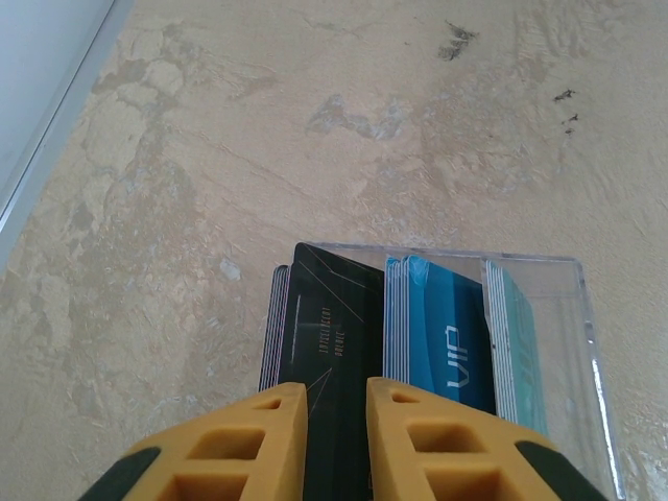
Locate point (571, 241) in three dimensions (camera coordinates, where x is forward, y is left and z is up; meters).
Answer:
(0.191, -0.114, 0.003)

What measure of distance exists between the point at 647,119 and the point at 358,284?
0.187 m

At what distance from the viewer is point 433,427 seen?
0.071 metres

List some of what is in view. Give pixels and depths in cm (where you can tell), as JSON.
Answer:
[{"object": "clear box", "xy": [580, 303]}, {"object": "black card", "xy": [333, 313], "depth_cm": 13.4}]

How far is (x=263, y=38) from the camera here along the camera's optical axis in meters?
0.295

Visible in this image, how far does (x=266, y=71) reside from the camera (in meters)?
0.280

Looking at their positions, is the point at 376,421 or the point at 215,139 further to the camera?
the point at 215,139

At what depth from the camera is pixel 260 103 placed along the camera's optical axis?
26.8 centimetres

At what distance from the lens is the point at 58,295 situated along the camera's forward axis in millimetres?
237

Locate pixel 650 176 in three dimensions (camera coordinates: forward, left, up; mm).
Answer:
(196, -156, 35)

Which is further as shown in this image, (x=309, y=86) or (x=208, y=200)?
(x=309, y=86)

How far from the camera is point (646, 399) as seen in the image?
0.160 metres

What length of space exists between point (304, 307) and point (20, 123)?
1.232 feet

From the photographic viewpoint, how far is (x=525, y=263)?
0.628 ft

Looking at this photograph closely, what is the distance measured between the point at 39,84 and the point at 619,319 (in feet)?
1.566

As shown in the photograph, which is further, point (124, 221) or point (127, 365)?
point (124, 221)

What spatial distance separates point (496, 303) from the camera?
0.134 m

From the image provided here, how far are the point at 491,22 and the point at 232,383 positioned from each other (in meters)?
0.265
